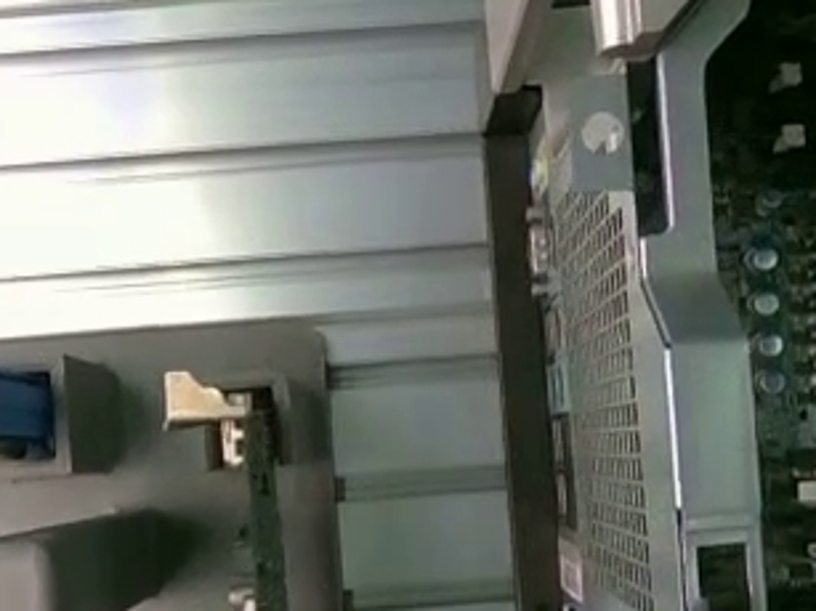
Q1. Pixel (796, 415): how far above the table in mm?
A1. around 16 mm

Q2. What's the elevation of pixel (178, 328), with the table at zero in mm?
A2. around 0 mm

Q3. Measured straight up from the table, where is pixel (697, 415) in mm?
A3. around 167 mm

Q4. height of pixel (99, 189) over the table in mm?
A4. around 0 mm

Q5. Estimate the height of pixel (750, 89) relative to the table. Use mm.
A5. around 21 mm

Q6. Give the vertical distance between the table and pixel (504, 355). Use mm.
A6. around 15 mm

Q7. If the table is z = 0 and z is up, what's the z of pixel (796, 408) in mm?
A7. around 16 mm

